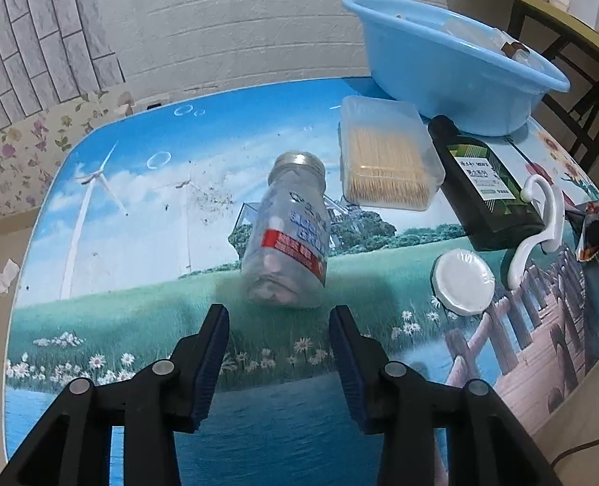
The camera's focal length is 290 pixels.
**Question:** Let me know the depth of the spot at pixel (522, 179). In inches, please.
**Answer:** approx. 8.0 in

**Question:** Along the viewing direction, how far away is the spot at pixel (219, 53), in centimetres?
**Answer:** approx. 58.0 cm

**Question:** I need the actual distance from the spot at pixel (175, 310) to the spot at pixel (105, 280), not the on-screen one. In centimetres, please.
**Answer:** approx. 5.4 cm

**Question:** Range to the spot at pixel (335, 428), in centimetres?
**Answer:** approx. 10.6 cm

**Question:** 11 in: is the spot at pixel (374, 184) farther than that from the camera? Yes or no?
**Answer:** no

